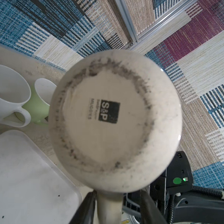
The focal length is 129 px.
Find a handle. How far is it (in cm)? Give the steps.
Location: (110, 207)
Edge pixels: (97, 210), (122, 212)
Span in pixels = sqrt((122 - 97)^2 + (212 - 210)^2) = 25 px
Actual span ≈ 1.7 cm
Depth = focal length * actual span / span in pixels = 129 * 1.7 / 25 = 8.8 cm
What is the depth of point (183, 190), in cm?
22.3
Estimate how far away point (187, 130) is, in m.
0.643
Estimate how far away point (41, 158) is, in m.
0.337
